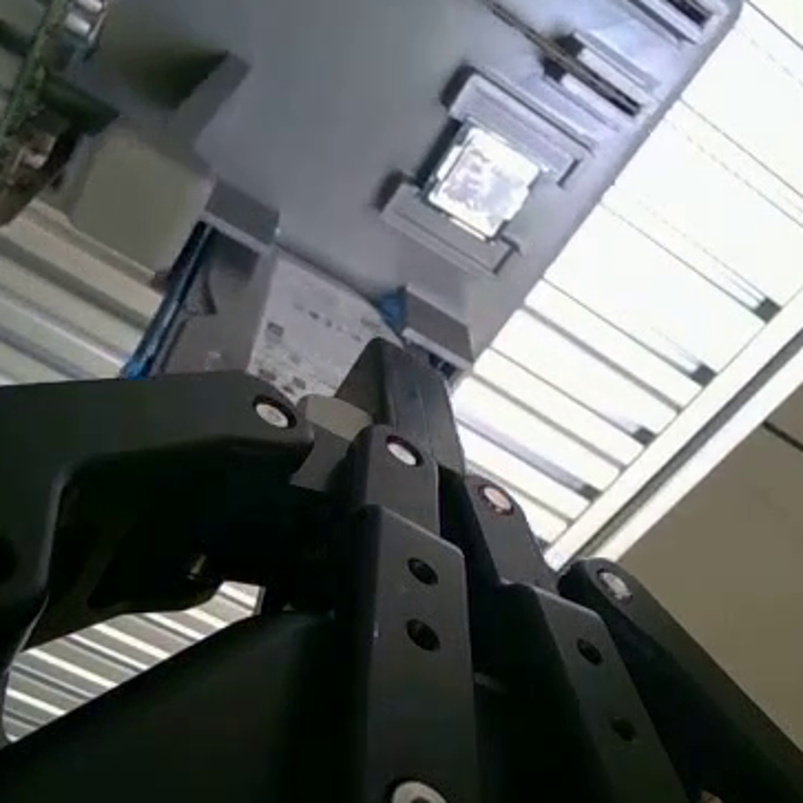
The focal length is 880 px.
Quick check: width of the processor chip?
(a) 8.7 cm
(b) 13.6 cm
(c) 3.6 cm
(d) 5.6 cm
c

